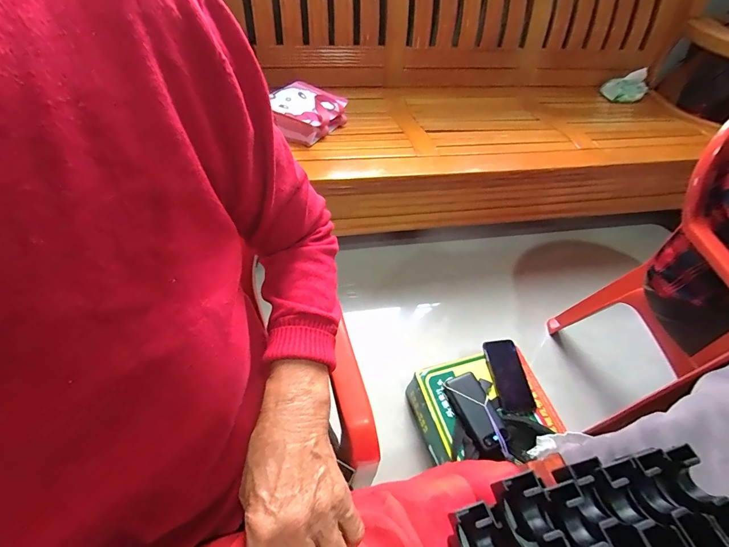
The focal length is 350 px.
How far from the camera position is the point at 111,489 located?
18.9 centimetres

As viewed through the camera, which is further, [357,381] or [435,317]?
[435,317]

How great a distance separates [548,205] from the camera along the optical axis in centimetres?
111.8

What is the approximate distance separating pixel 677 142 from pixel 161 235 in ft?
4.958

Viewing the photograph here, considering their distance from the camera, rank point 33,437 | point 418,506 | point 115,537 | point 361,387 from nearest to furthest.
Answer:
point 33,437, point 115,537, point 418,506, point 361,387

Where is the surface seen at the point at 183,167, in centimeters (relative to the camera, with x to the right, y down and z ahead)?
(-9.2, -5.4, 17.9)

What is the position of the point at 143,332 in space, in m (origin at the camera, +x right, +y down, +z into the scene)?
(-0.110, 0.029, 0.175)

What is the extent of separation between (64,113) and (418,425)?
2.767 feet

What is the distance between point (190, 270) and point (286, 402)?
5.03 inches

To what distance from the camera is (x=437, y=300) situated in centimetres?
114.6

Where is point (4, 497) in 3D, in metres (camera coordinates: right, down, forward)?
(-0.156, 0.097, 0.152)

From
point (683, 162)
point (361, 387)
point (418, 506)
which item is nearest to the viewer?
point (418, 506)

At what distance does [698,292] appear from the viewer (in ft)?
1.954

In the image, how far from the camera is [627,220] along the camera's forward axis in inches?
50.77

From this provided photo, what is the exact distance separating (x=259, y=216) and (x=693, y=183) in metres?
0.806

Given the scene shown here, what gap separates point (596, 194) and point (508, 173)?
1.211 ft

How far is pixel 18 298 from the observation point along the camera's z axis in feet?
0.432

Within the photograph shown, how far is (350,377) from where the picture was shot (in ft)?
1.294

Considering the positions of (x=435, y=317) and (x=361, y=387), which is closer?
(x=361, y=387)

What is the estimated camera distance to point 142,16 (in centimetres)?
15.4

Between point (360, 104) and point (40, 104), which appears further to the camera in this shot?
point (360, 104)

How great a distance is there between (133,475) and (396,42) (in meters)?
1.442

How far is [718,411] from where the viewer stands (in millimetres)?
370
